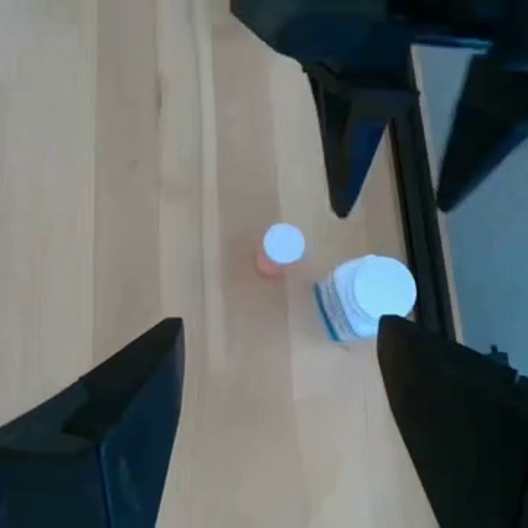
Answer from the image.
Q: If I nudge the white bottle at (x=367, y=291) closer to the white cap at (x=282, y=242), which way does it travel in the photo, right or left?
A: left
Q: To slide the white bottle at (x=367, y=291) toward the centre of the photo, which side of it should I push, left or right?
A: right
